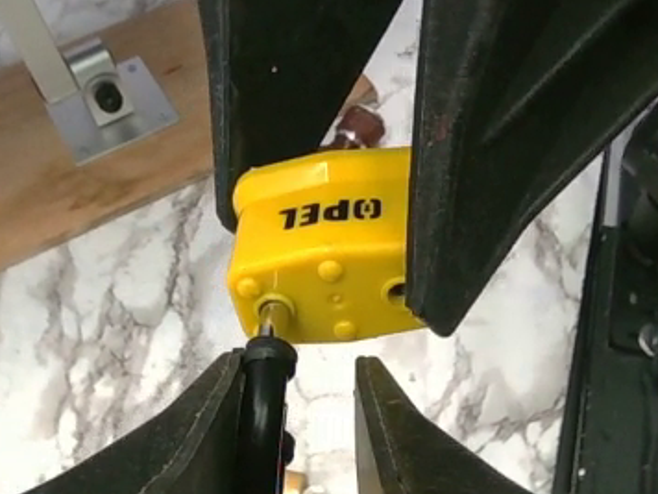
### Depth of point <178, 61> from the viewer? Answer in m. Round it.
0.70 m

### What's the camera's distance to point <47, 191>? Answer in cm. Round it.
62 cm

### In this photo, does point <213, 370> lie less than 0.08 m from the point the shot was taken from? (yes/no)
no

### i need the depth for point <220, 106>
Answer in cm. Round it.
16 cm

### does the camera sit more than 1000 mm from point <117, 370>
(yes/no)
no

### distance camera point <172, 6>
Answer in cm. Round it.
75 cm

